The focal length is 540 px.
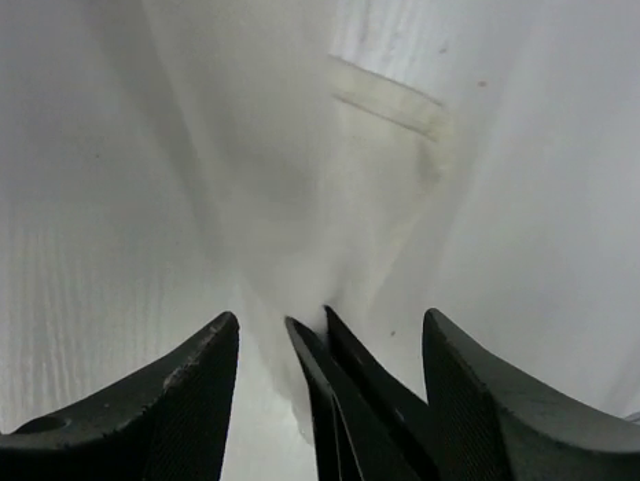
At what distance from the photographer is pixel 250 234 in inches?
8.33

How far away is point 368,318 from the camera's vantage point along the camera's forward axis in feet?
0.905

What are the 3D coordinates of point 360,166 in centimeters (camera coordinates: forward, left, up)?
(21.7, -1.6, 3.0)

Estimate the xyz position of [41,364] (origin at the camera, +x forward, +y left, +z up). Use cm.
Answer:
(20.1, 10.4, -4.7)

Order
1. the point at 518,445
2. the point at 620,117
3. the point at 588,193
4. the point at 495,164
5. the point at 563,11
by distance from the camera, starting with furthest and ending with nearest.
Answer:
the point at 588,193, the point at 620,117, the point at 495,164, the point at 563,11, the point at 518,445

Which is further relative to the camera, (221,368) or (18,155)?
(18,155)

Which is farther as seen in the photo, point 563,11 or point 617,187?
point 617,187

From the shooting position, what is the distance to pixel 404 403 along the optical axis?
186 millimetres

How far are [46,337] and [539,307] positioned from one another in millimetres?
293

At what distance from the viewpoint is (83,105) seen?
15.8cm

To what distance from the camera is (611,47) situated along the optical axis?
0.806 ft

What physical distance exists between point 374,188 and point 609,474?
0.186 meters

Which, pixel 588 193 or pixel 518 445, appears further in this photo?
pixel 588 193

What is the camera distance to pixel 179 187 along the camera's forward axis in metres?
0.187

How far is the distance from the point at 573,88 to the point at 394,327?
0.487ft

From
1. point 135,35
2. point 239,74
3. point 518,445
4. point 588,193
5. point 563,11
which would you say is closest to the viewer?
point 518,445

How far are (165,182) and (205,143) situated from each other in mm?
19

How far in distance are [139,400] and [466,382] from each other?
5.7cm

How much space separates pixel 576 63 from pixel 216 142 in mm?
168

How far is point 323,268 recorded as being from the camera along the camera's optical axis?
0.239m

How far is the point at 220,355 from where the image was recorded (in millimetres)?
124

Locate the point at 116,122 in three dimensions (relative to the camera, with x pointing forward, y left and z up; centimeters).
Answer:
(16.5, 6.2, 3.6)

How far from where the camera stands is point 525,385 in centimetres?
9.0
